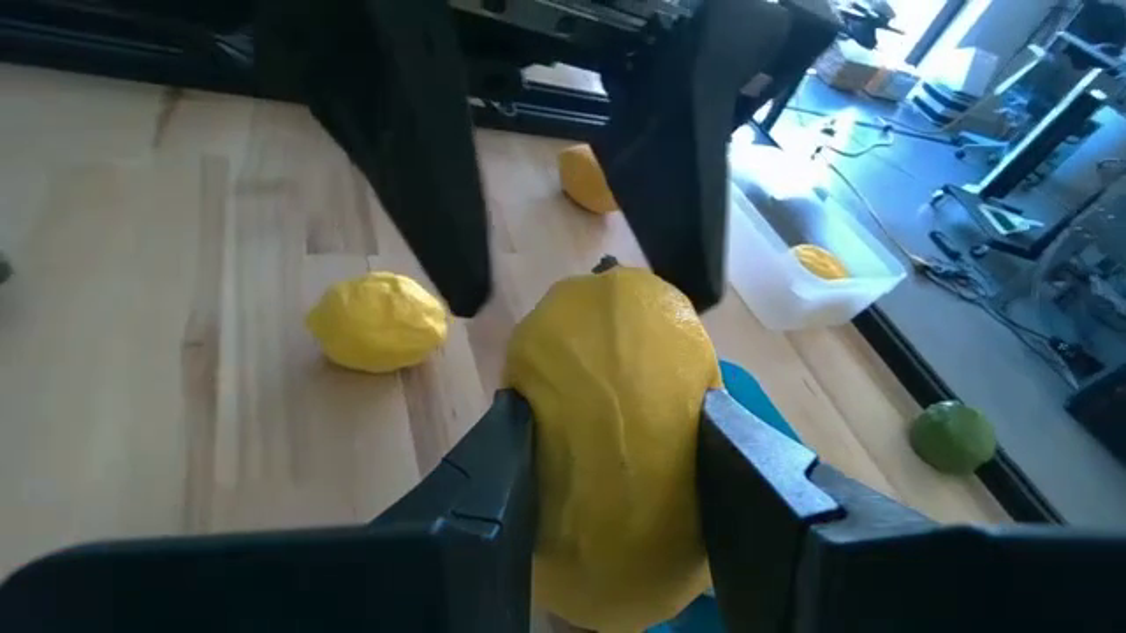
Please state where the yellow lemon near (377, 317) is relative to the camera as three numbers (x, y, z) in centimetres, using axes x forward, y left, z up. (28.5, 9.9, 0.0)
